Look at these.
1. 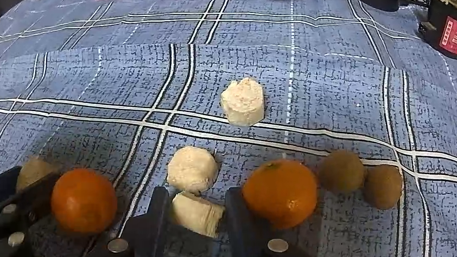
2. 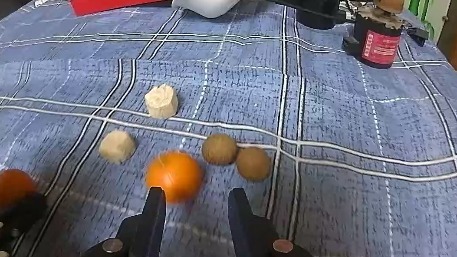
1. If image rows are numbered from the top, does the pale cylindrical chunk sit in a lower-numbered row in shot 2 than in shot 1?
no
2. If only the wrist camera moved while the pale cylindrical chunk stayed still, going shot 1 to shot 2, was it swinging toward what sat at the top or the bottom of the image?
the top
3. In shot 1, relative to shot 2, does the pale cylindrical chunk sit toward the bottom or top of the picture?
top
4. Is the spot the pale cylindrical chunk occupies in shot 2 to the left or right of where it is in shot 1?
left
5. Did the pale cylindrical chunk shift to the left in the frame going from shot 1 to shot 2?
yes
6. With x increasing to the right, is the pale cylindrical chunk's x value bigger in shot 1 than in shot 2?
yes
